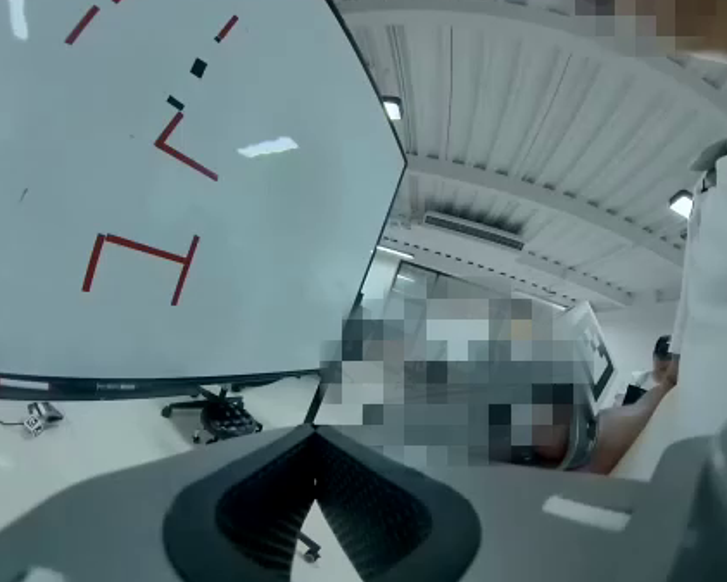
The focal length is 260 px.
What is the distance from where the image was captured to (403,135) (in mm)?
2481

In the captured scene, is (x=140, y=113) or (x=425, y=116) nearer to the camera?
(x=140, y=113)

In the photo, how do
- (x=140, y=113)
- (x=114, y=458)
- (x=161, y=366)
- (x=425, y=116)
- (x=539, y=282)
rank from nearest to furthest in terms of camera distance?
(x=140, y=113), (x=161, y=366), (x=114, y=458), (x=425, y=116), (x=539, y=282)

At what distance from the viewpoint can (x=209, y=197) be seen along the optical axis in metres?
0.361

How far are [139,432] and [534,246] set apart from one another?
15.465 feet

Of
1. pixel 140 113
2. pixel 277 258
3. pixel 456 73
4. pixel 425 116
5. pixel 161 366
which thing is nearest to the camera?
pixel 140 113

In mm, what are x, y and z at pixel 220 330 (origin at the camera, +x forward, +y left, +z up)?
(456, 279, -78)

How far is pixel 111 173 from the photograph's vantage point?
21.8 centimetres

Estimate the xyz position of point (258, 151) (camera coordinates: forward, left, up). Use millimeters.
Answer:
(415, 183, 258)

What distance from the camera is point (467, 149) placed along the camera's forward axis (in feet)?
7.751

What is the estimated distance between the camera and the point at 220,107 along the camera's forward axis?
0.323 metres

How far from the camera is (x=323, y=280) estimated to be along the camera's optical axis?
735 mm

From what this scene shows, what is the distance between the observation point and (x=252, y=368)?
57.5 cm

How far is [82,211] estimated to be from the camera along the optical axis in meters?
0.199

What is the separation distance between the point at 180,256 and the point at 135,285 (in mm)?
84

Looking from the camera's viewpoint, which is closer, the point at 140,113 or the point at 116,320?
the point at 140,113

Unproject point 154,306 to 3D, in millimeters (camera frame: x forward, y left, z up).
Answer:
(323, 321, -22)

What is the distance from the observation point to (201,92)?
286 millimetres

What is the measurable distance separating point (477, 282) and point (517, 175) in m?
2.630

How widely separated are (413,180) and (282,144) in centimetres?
302.7

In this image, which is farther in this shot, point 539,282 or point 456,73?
point 539,282

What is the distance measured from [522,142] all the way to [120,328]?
9.133ft

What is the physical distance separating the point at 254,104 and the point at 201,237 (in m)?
0.254
